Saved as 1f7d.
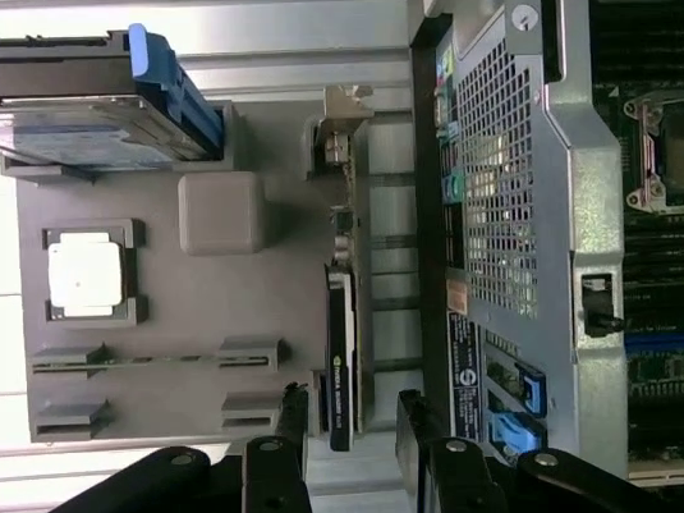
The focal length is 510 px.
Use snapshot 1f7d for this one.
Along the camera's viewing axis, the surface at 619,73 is 31 cm out.
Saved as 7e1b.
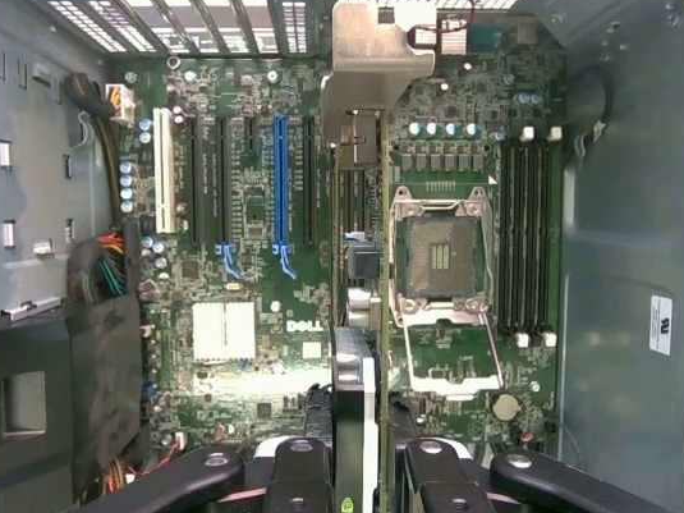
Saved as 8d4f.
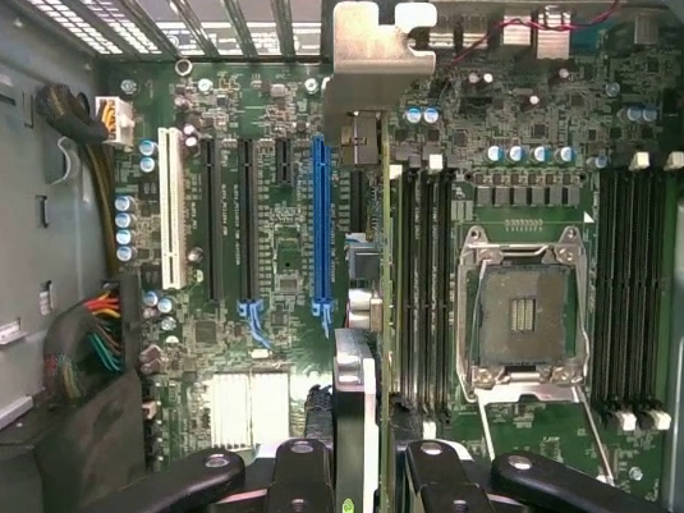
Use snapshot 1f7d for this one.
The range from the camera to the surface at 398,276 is 33 cm.
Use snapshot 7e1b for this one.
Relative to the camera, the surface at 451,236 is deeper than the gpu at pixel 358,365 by 23 cm.
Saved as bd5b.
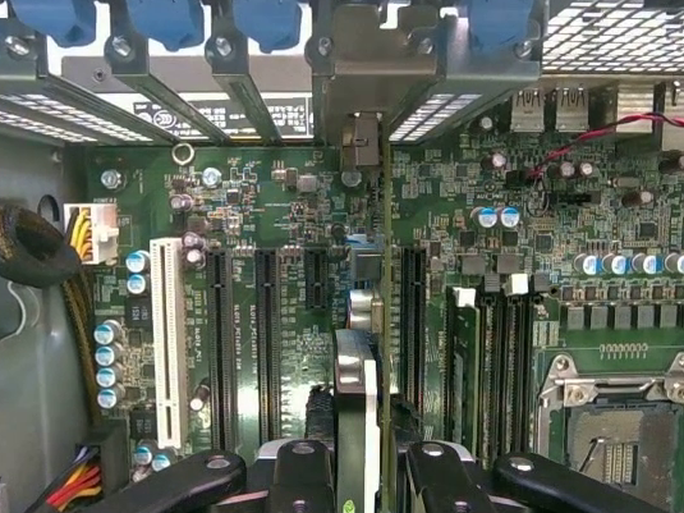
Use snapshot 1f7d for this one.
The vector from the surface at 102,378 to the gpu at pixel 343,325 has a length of 17 cm.
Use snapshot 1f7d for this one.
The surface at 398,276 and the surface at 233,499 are 24 cm apart.
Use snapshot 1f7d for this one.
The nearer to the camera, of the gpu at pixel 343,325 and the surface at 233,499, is the surface at 233,499.
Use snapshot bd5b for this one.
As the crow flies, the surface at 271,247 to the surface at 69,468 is 11 cm.
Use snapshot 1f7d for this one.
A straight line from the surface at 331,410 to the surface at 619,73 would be 26 cm long.
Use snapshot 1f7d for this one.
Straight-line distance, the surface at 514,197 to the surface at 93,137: 18 cm.
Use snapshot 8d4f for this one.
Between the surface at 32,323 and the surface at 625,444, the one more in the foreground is the surface at 32,323.
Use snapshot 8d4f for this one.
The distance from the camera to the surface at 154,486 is 9 cm.
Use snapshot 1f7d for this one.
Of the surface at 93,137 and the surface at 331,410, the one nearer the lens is the surface at 93,137.
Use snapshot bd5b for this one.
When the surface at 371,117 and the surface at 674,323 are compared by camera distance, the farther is the surface at 674,323.
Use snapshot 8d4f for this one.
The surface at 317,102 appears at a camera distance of 28 cm.
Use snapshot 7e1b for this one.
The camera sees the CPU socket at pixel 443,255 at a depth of 37 cm.
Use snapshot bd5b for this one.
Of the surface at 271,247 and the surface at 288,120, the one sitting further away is the surface at 271,247.
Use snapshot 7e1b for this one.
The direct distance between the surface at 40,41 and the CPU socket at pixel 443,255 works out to 28 cm.
